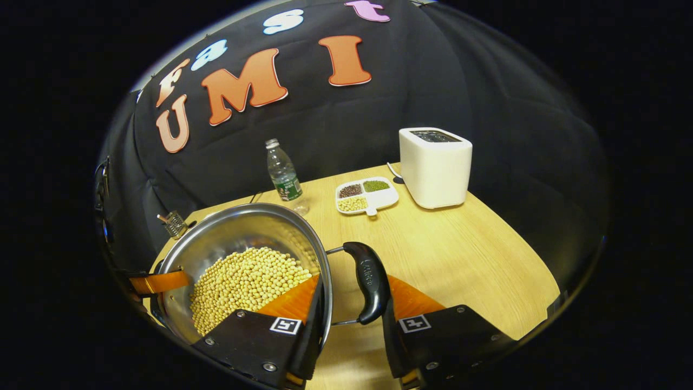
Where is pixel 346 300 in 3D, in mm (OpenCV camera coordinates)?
(-1, 158, 201)

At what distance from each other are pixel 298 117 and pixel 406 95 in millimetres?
405

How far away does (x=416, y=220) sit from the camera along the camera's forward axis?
1.066 ft

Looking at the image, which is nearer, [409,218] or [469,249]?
[469,249]

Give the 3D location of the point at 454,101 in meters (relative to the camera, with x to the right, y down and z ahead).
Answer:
(0.446, -0.467, 0.507)

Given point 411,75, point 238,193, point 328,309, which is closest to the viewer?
point 328,309

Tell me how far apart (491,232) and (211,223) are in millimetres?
469

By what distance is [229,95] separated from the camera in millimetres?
416

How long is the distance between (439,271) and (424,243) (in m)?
0.069

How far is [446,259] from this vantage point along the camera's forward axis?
0.228 meters

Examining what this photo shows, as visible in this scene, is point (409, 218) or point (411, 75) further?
point (411, 75)

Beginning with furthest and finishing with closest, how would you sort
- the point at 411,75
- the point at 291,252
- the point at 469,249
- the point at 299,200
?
the point at 411,75 > the point at 299,200 > the point at 469,249 > the point at 291,252

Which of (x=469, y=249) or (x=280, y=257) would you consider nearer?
(x=280, y=257)

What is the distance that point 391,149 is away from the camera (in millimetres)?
624

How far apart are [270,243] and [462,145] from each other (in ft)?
1.165

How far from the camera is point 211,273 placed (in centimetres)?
17.1

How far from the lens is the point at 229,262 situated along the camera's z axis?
0.190 metres

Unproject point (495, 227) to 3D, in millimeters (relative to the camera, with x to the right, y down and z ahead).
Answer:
(289, 63, 244)

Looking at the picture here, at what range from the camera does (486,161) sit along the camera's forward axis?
1.790ft

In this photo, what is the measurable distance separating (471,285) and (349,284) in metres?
0.186

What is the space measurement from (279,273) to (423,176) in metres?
0.292

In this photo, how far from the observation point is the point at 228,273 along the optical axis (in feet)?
0.570

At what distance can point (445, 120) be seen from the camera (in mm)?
559
